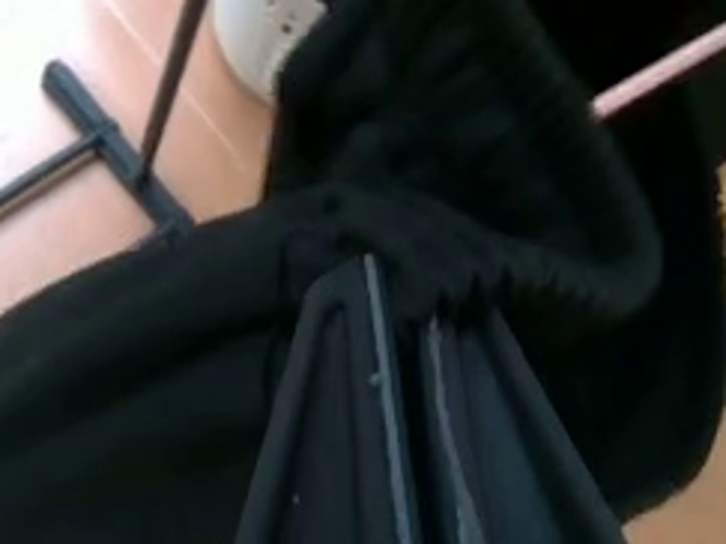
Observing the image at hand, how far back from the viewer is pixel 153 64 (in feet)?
4.720

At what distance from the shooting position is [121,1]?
1.454 meters

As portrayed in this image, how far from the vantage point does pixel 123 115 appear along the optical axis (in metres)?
1.396

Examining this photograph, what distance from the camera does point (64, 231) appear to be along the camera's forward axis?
4.283 feet
